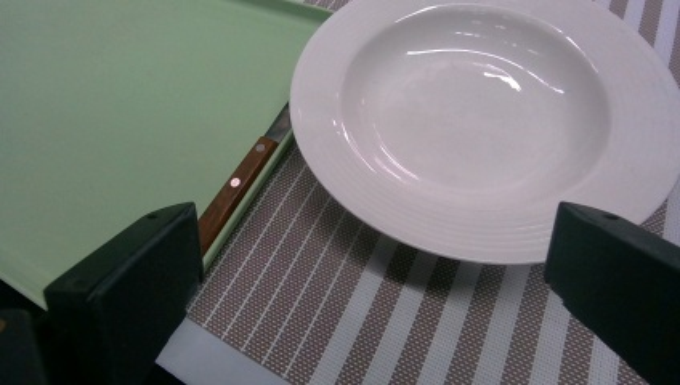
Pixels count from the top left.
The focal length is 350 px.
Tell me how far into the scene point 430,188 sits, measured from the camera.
About 8.0 inches from the camera.

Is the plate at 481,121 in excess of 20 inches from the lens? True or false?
False

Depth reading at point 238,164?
It's 9.1 inches away.

